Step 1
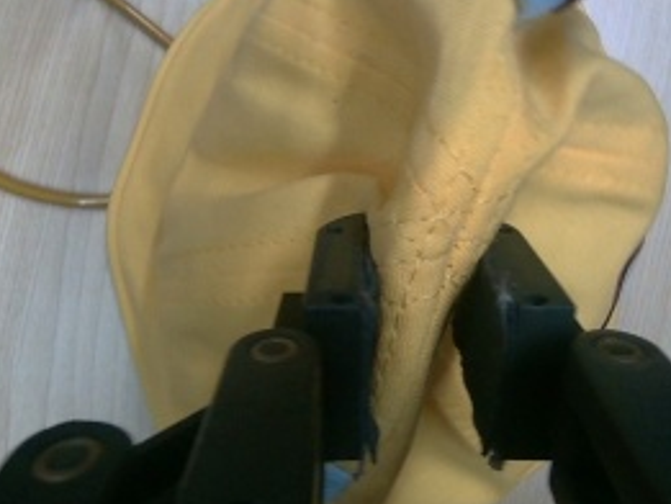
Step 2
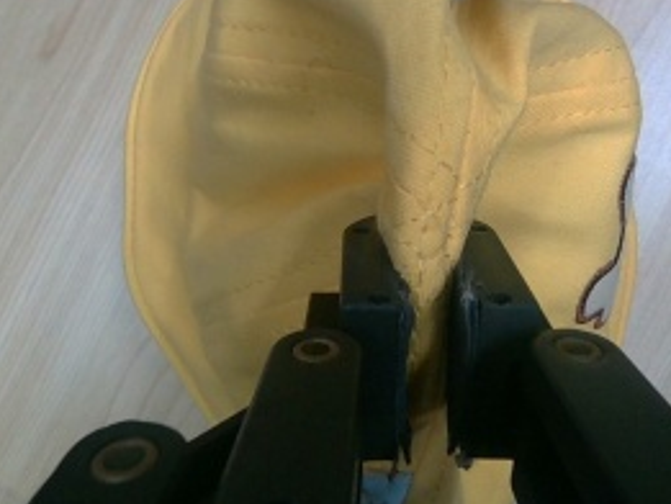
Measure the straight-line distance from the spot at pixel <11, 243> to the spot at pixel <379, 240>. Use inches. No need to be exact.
9 inches
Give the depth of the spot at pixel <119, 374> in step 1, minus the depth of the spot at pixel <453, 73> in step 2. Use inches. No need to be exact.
5 inches
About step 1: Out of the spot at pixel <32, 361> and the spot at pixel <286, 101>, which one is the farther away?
The spot at pixel <32, 361>
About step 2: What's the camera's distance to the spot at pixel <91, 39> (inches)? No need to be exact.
10 inches
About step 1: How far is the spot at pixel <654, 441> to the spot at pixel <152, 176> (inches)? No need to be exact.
7 inches
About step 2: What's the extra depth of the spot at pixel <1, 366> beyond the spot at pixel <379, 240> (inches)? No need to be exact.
6 inches
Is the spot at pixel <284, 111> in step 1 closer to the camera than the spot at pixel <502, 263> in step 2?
No
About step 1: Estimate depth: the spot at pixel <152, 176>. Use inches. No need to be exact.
8 inches
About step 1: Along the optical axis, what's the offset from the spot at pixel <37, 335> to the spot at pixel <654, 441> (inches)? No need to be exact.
-6 inches
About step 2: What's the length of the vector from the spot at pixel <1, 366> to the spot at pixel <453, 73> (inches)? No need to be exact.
10 inches
